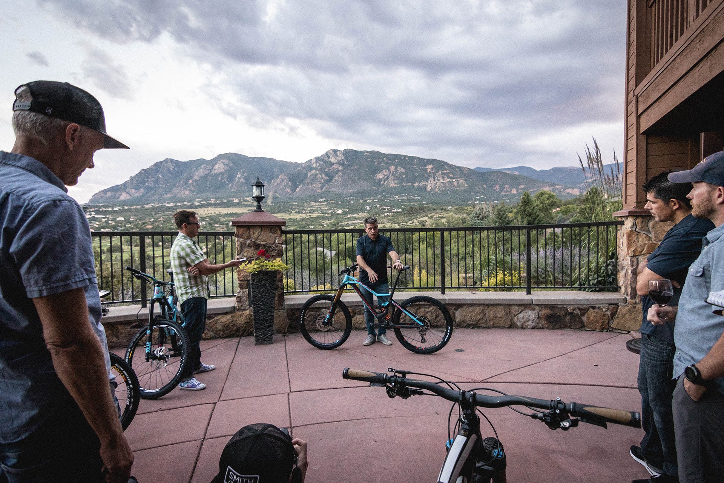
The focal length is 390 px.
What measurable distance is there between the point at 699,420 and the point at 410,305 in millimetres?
3934

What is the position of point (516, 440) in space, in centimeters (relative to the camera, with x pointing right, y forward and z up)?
(115, 287, -148)

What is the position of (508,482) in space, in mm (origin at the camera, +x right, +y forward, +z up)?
(912, 2391, -1493)

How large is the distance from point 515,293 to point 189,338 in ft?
16.1

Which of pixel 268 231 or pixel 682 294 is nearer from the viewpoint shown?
pixel 682 294

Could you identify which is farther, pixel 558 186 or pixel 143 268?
pixel 558 186

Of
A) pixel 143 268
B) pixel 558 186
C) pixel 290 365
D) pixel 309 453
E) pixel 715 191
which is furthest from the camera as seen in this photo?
pixel 558 186

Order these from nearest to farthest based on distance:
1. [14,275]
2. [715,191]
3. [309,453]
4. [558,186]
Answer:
[14,275]
[715,191]
[309,453]
[558,186]

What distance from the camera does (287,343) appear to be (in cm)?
557

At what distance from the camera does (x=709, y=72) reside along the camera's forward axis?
3855 millimetres

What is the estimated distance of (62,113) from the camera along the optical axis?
3.93ft

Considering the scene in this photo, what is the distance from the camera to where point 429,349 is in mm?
5016

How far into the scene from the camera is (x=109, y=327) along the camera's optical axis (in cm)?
539

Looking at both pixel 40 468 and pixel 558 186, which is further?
pixel 558 186

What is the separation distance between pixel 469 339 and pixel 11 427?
17.3ft

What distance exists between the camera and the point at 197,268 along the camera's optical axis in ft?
13.9

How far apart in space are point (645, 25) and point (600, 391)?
5.70 metres

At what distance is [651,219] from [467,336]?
329cm

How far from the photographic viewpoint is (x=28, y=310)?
3.59 ft

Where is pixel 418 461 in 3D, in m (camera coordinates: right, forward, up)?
(0.38, 2.61, -1.49)

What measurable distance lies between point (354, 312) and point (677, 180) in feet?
15.7

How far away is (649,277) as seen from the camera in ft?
7.79

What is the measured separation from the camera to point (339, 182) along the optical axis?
50750 mm
